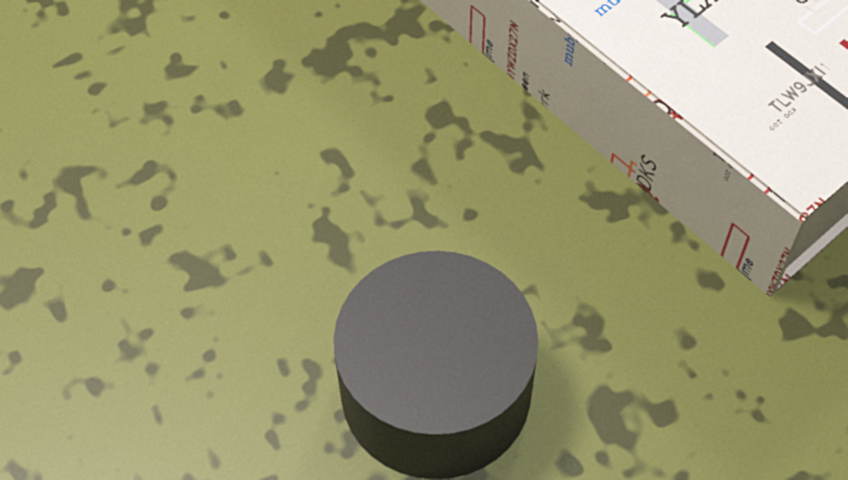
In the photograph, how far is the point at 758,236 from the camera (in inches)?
10.95

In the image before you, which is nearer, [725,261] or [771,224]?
[771,224]

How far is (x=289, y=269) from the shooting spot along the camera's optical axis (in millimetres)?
293

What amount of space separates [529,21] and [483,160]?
32mm

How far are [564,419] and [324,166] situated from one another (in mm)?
79

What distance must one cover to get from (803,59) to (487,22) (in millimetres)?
71

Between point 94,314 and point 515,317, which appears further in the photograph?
point 94,314

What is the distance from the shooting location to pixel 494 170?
306 mm

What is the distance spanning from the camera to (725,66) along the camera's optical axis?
281mm

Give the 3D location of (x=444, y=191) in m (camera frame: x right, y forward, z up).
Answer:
(0.004, 0.303, 0.011)

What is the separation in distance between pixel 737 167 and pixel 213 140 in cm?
11.6

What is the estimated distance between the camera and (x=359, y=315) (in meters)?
0.262

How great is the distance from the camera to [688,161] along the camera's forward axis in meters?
0.281

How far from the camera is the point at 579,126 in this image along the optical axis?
0.308m

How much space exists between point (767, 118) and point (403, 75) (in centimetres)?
8.7

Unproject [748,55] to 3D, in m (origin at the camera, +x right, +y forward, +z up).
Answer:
(0.067, 0.283, 0.038)

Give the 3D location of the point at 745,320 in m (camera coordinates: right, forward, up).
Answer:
(0.067, 0.286, -0.017)

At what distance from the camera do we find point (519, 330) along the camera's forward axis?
0.260 metres

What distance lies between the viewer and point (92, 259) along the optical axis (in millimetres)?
295
